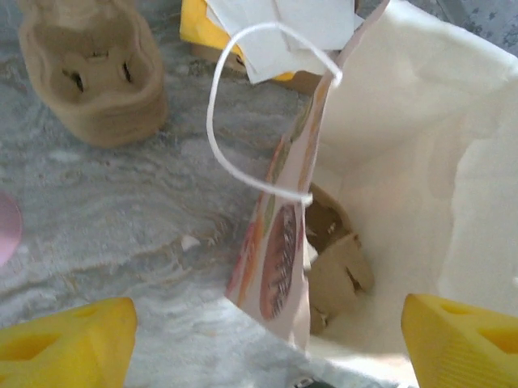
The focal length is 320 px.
<question>how far till the fingertips are even with the paper bag seen at (414, 135)</question>
<answer>9.0 inches</answer>
<question>The brown pulp cup carrier seen at (94, 65): how do the jaws need to move on all three axes to get there?</question>
<answer>Left by 6.7 inches; up by 2.1 inches; forward by 10.3 inches</answer>
<question>Work out how far left or right the paper bag seen at (414, 135) is from the claw.</question>
<answer>Right by 5.5 inches</answer>
<question>Quick one: lateral offset from the jaws to the pink cup?</question>
<answer>Left by 10.7 inches</answer>
